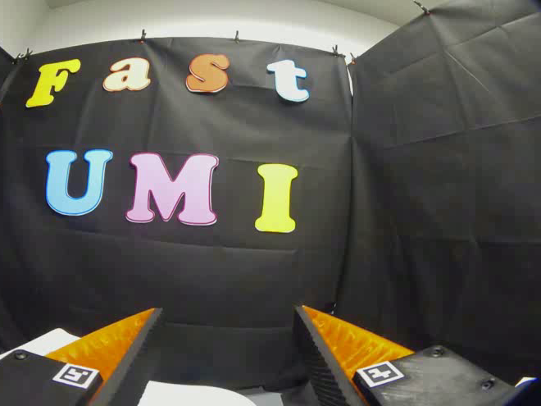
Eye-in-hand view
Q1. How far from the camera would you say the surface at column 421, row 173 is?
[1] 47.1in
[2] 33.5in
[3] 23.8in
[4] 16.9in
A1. [2] 33.5in

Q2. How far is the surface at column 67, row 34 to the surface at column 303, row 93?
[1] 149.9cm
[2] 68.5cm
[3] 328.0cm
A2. [1] 149.9cm

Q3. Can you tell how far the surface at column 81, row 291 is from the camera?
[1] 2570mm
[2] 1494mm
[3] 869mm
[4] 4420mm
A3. [3] 869mm

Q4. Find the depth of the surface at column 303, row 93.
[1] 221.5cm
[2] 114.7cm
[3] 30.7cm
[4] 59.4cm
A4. [2] 114.7cm

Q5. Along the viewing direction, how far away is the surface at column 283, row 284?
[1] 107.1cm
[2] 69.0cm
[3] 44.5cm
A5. [1] 107.1cm

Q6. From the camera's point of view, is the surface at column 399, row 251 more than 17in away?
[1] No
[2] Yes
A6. [2] Yes

